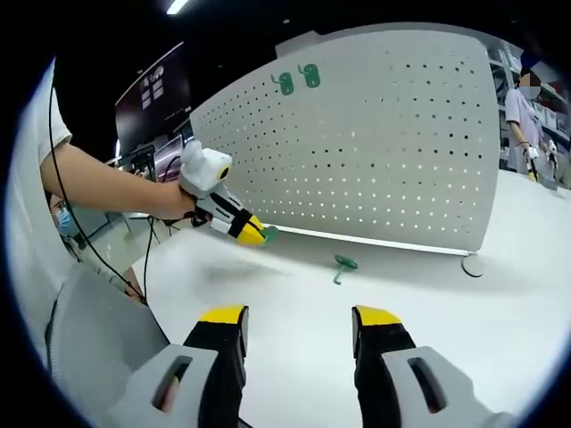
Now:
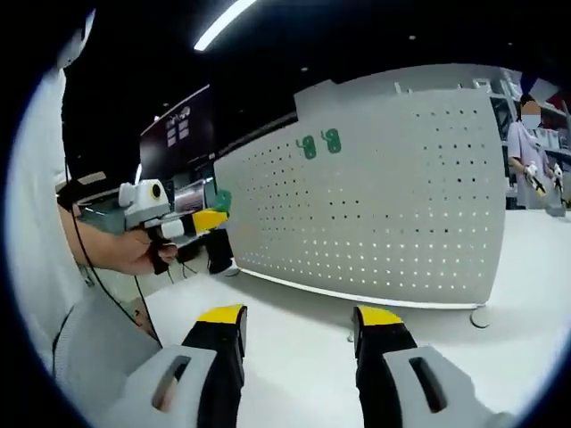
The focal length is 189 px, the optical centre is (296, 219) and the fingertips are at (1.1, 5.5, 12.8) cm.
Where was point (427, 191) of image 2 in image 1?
[415, 137]
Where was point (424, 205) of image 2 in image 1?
[411, 151]
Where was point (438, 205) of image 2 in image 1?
[427, 154]
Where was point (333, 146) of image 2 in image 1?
[311, 80]
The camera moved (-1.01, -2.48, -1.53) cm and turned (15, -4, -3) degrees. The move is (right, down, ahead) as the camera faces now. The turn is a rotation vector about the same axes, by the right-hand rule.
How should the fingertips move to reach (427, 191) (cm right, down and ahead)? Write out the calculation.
In image 1: (415, 137)
Lens distortion: too large to triangulate
Depth ~ 23.7 cm
Right of the camera ~ 20.2 cm
Down from the camera ~ -4.3 cm
Offset = (right, down, depth) - fingertips = (20.2, -4.3, 23.7) - (1.1, 5.5, 12.8) = (19.1, -9.8, 10.9) cm
Would the fingertips close on that exact spot? no
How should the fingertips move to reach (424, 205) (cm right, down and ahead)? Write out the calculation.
In image 1: (411, 151)
Lens distortion: too large to triangulate
Depth ~ 24.5 cm
Right of the camera ~ 19.9 cm
Down from the camera ~ -2.2 cm
Offset = (right, down, depth) - fingertips = (19.9, -2.2, 24.5) - (1.1, 5.5, 12.8) = (18.8, -7.7, 11.7) cm
Would the fingertips close on that exact spot? no
